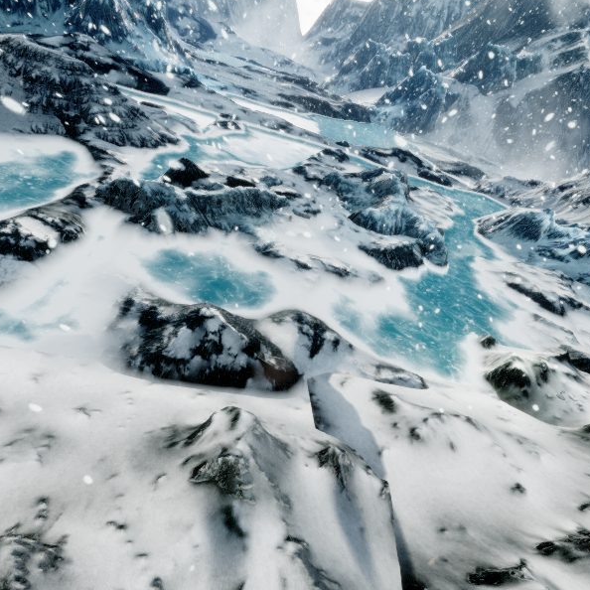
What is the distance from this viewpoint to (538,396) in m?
4.84

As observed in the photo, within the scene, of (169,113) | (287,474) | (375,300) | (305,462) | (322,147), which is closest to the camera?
(287,474)

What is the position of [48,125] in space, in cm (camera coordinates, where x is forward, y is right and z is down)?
(759, -611, -419)

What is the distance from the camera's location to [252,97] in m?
21.8

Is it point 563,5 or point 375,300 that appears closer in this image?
point 375,300

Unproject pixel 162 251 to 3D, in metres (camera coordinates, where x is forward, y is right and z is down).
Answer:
(5.63, -2.39, -0.78)

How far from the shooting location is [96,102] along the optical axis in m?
8.39

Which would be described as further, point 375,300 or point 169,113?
point 169,113

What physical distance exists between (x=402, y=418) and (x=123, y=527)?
2814mm

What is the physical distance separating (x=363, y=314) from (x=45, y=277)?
16.6 ft

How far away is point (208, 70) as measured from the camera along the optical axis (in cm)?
2584

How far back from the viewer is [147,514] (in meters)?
1.96

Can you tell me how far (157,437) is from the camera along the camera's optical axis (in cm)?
263

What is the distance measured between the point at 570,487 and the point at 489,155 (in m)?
38.4

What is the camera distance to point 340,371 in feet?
14.3

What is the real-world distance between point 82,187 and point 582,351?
1046 cm

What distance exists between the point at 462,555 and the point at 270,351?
8.31 feet

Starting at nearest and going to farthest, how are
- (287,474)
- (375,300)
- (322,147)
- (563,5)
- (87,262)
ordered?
(287,474)
(87,262)
(375,300)
(322,147)
(563,5)

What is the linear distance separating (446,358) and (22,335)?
6.39 meters

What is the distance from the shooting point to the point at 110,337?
3724 mm

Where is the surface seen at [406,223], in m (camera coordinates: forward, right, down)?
(9.02, 3.14, -2.01)

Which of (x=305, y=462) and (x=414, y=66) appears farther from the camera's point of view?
(x=414, y=66)

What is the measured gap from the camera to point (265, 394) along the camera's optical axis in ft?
12.4
